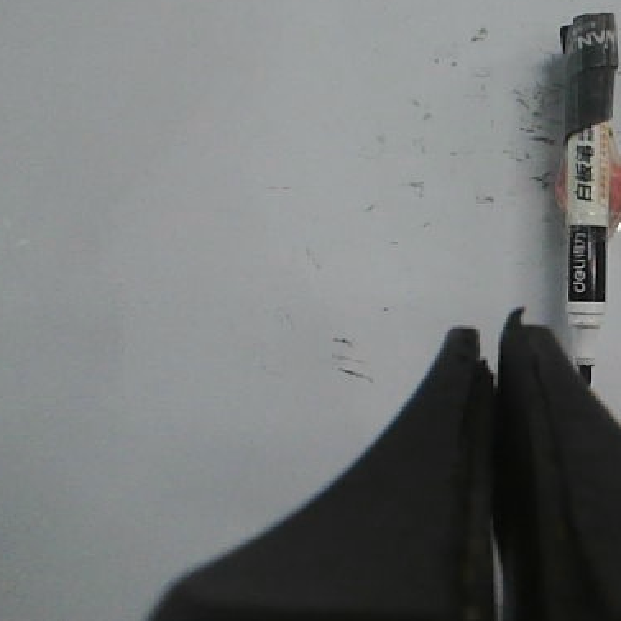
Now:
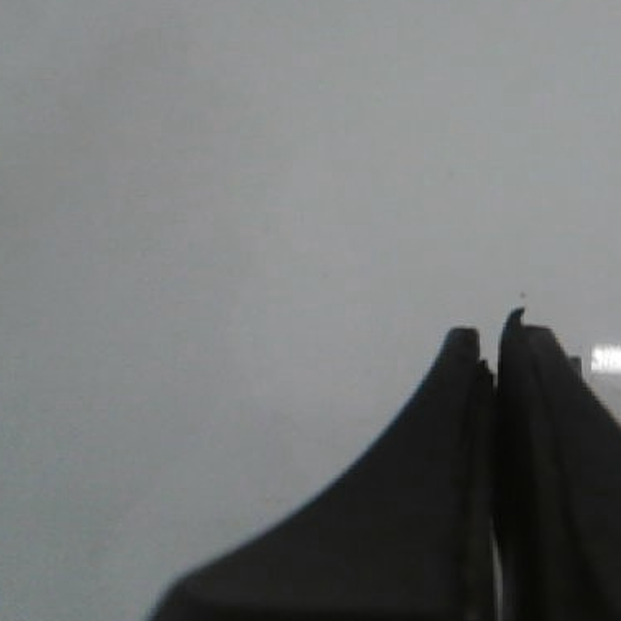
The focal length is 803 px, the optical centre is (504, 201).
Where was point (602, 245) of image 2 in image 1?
out of view
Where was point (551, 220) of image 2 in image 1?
out of view
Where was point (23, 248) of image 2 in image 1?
out of view
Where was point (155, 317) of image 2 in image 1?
out of view
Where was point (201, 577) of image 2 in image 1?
on the gripper
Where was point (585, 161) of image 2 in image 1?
out of view
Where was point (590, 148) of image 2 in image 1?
out of view
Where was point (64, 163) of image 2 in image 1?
out of view
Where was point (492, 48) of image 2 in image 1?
out of view
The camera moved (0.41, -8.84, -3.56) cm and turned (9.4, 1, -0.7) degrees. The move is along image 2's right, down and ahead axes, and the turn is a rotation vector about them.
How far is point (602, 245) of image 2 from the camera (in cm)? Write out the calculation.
Same point in image 1: out of view, so can't triangulate
Estimated depth ~ 38.1 cm
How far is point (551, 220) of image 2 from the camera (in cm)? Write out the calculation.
Same point in image 1: out of view, so can't triangulate
Estimated depth ~ 38.4 cm
